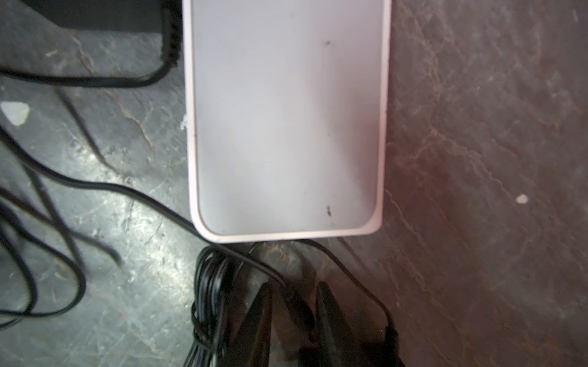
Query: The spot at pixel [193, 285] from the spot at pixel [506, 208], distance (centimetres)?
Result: My estimate is 17.0 cm.
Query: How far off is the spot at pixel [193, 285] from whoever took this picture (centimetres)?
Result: Close to 9.2 cm.
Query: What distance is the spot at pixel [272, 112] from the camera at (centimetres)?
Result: 7.0 cm, roughly.
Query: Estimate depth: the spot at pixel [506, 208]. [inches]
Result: Roughly 4.6 in from the viewpoint.
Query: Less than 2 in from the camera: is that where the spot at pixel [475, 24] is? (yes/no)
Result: no
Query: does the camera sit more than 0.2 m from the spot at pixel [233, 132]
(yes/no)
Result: no
